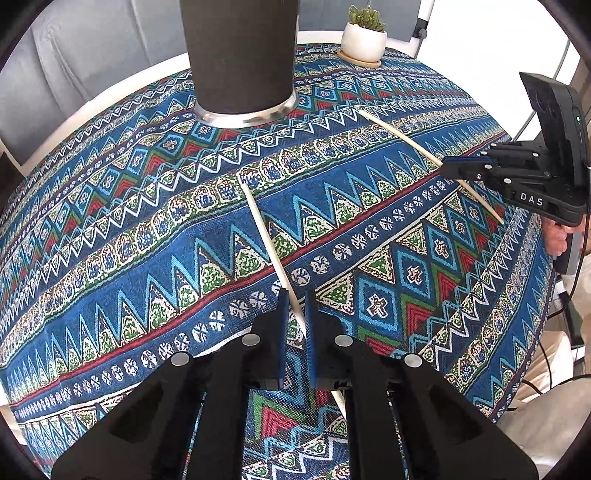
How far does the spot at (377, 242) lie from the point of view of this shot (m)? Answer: around 0.151 metres
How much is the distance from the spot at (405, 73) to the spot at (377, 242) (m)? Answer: around 0.384 metres
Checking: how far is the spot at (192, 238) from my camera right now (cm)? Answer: around 14.3 centimetres
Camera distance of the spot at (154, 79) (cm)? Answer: around 30.5 centimetres
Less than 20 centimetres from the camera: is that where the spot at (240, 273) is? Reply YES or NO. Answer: YES
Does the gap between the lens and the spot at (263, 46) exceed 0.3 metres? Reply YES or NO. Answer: NO
